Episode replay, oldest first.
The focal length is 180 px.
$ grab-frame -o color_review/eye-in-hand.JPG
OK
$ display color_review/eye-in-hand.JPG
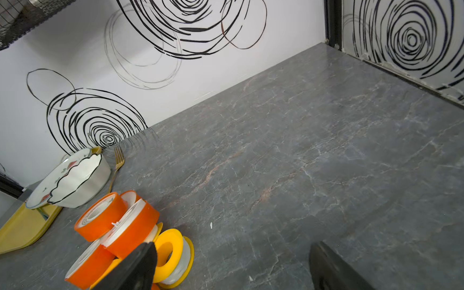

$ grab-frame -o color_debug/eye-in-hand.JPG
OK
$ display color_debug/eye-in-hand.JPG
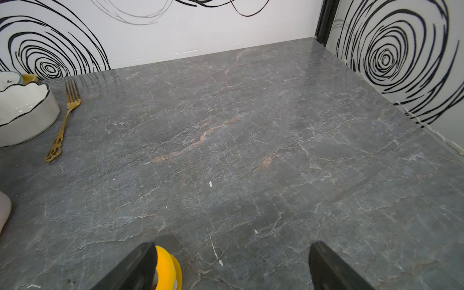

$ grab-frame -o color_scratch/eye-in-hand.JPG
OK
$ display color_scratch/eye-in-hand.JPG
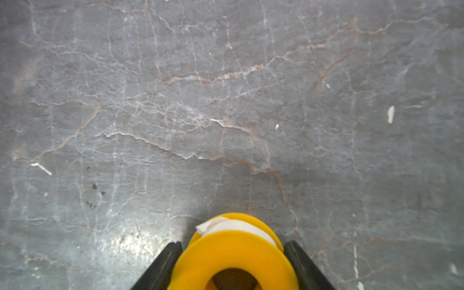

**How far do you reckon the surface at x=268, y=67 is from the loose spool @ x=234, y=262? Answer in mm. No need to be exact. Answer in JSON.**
{"value_mm": 95}

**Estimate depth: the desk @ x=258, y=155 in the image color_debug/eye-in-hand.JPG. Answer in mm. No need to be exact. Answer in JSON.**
{"value_mm": 272}

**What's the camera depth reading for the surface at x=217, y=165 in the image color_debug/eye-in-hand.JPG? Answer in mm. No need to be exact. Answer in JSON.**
{"value_mm": 266}

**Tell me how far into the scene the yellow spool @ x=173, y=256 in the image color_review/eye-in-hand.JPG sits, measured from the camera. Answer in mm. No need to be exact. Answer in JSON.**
{"value_mm": 212}

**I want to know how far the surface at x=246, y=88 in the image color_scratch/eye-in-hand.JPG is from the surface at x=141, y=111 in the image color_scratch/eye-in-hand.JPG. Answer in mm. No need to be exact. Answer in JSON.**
{"value_mm": 64}

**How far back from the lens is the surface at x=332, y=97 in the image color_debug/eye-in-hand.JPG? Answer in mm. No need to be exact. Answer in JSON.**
{"value_mm": 347}

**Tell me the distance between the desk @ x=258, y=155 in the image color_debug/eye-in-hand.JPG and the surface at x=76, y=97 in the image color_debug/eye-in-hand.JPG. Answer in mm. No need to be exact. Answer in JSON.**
{"value_mm": 421}

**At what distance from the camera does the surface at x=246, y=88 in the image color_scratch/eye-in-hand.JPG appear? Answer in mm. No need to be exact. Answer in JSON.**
{"value_mm": 105}

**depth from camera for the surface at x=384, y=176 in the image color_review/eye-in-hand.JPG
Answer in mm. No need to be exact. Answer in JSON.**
{"value_mm": 200}

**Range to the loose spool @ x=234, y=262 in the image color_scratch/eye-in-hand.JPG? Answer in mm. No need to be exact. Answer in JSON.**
{"value_mm": 75}

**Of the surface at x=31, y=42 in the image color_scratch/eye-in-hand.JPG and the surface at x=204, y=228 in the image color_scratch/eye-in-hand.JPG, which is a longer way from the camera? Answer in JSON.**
{"value": "surface at x=31, y=42 in the image color_scratch/eye-in-hand.JPG"}

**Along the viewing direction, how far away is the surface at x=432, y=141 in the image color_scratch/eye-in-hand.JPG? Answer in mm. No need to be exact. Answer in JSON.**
{"value_mm": 98}

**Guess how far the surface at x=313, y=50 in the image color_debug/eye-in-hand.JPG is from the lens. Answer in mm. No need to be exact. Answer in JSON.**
{"value_mm": 472}

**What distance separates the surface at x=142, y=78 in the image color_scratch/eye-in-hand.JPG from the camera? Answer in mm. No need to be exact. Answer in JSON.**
{"value_mm": 109}

